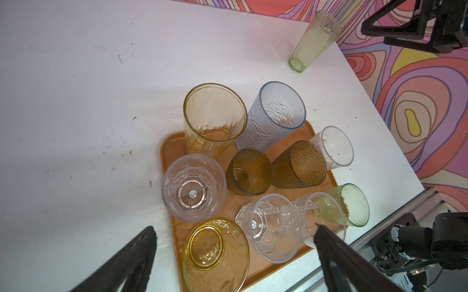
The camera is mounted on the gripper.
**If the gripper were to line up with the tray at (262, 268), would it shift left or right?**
right

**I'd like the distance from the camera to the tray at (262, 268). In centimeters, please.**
29.0

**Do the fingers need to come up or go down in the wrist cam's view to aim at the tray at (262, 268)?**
down

